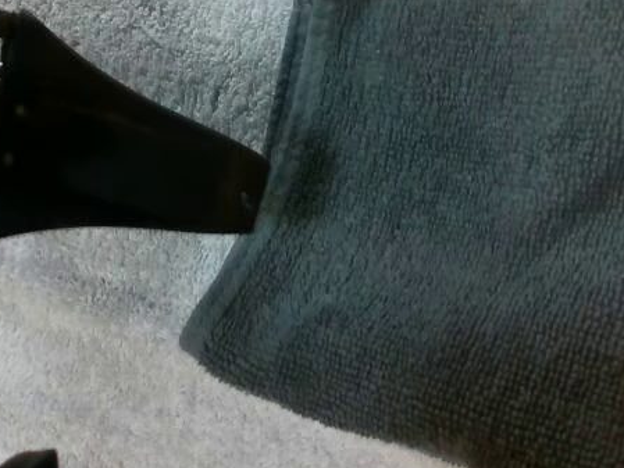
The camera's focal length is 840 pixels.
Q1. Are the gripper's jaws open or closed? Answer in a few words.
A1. The jaws are open.

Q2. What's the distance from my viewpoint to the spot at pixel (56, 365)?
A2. 12.4 inches

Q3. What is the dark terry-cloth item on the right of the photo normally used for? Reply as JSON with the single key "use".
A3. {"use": "drying or wiping things"}

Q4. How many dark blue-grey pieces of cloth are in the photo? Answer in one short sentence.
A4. There is one dark blue-grey piece of cloth.

